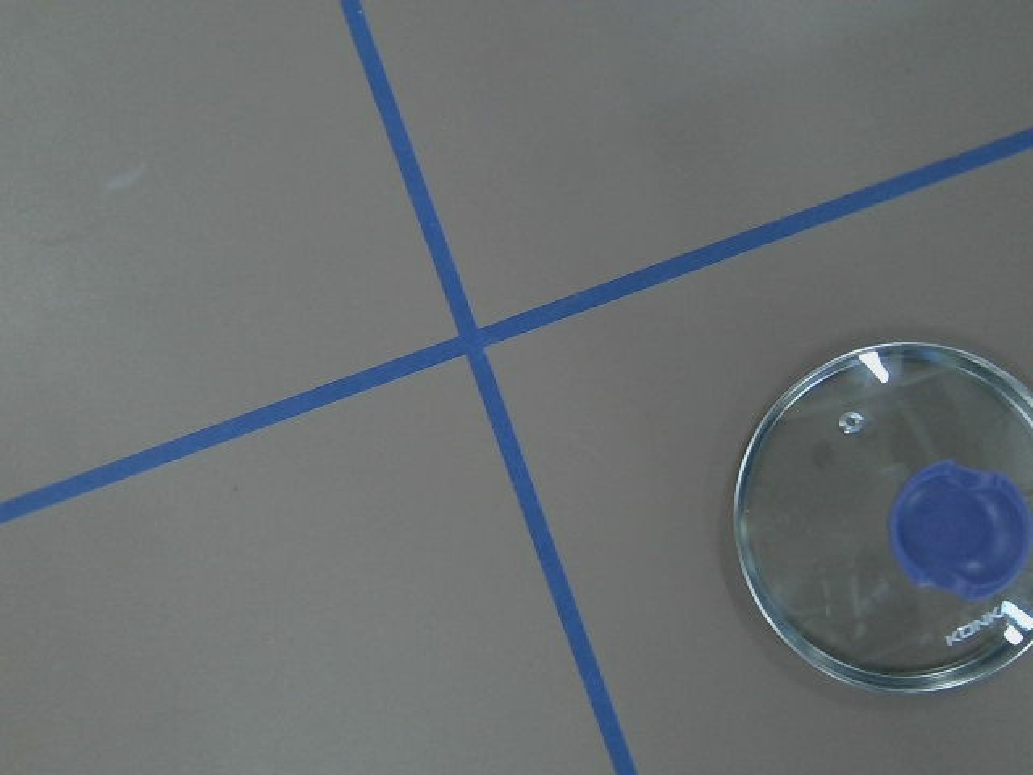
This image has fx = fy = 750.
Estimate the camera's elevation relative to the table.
0.388 m

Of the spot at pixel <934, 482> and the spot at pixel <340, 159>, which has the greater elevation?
the spot at pixel <934, 482>

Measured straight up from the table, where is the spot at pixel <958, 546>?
0.050 m

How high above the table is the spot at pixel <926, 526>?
0.046 m

